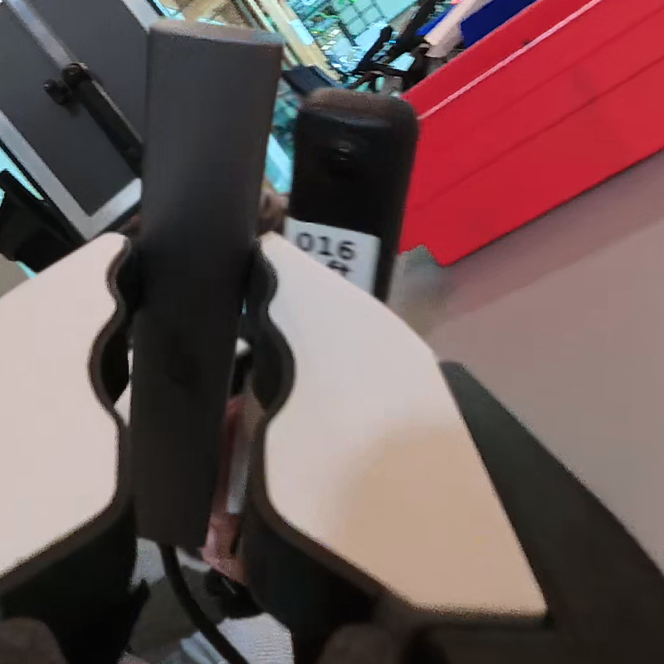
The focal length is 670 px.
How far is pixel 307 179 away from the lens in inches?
10.12

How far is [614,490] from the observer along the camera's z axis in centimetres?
25.0

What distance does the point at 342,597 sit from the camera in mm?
72

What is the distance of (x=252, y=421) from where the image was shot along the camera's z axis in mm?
144

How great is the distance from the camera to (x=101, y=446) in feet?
0.254

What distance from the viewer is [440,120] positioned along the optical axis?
448mm

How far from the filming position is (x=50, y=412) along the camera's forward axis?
0.080m

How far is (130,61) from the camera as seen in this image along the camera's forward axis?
72.9cm
